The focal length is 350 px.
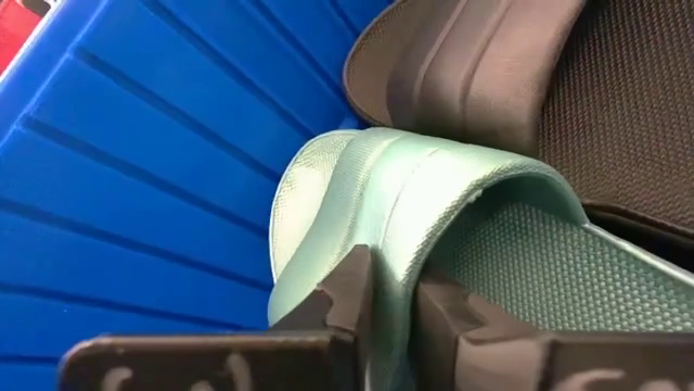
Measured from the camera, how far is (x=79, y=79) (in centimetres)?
12.8

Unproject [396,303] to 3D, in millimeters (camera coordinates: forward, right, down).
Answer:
(84, 11, 25)

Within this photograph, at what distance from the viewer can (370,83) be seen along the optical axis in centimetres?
18.3

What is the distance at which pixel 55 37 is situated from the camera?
4.72 inches

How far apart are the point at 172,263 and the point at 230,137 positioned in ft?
0.23

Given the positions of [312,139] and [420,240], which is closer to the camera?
[420,240]

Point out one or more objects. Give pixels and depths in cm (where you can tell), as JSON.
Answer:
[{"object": "black slide", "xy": [542, 88]}, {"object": "green slide", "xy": [435, 217], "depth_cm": 8.3}]

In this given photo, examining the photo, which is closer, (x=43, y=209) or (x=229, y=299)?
(x=43, y=209)

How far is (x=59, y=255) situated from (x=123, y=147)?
0.170 feet

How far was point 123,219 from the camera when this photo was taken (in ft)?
0.50

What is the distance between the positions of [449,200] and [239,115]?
12.1 cm

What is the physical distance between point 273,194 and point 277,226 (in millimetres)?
22

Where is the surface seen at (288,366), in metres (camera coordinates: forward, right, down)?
(0.035, -0.006, 0.017)

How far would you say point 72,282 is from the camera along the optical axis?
14.9cm

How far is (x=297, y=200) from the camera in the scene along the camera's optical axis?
175 mm

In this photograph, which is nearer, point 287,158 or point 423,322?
point 423,322

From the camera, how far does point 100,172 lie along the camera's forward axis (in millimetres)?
141

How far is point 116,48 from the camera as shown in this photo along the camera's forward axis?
0.13 metres
